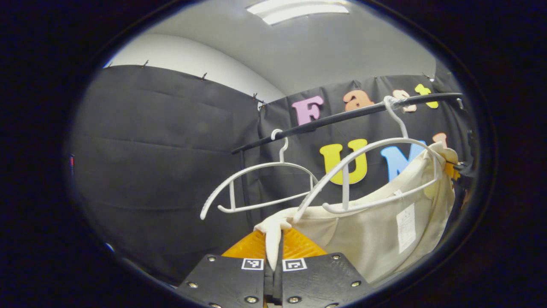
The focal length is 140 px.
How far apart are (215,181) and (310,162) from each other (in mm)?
622

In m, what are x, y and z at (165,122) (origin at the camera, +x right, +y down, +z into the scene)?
(-0.633, -0.222, 0.601)

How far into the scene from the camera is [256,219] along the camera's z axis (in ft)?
2.872

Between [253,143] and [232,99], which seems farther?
[232,99]

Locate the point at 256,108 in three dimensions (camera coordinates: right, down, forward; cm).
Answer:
(-16.4, -54.4, 130.5)

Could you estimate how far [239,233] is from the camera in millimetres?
771

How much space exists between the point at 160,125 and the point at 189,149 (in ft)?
0.846

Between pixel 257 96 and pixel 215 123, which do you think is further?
pixel 257 96

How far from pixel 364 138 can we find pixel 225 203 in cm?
99.4

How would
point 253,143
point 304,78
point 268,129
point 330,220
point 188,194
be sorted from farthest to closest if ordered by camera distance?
point 304,78
point 268,129
point 188,194
point 253,143
point 330,220

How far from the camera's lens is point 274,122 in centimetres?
117.4

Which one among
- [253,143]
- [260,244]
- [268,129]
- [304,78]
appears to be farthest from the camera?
[304,78]

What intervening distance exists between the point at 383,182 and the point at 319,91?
944mm

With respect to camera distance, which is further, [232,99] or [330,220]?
[232,99]

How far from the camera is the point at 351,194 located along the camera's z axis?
25.99 inches

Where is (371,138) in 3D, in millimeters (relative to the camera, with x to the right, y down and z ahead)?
(617, -126, 689)

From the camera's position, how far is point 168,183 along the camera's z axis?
1.809ft

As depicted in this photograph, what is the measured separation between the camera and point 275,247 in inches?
3.40

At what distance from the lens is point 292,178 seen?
879 mm

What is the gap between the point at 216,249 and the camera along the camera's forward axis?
2.063ft

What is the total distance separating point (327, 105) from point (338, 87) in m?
0.230

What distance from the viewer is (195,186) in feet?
2.194

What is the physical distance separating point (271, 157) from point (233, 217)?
0.560m
